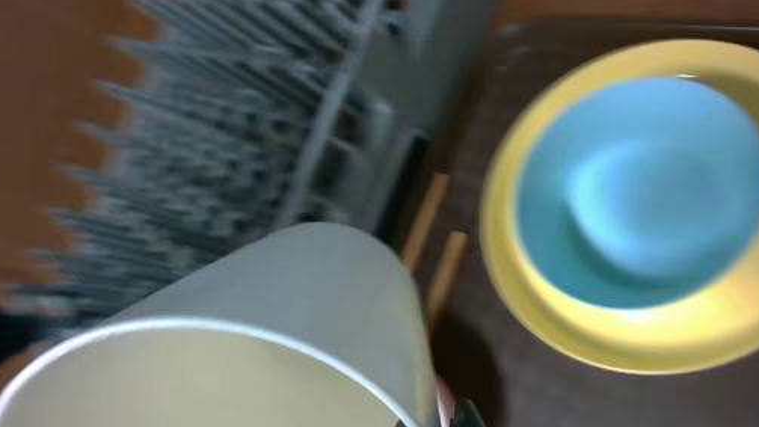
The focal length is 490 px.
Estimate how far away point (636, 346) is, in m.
0.261
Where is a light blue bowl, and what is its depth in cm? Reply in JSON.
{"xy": [648, 183], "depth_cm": 27.6}
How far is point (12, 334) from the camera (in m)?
0.259
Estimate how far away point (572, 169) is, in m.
0.296
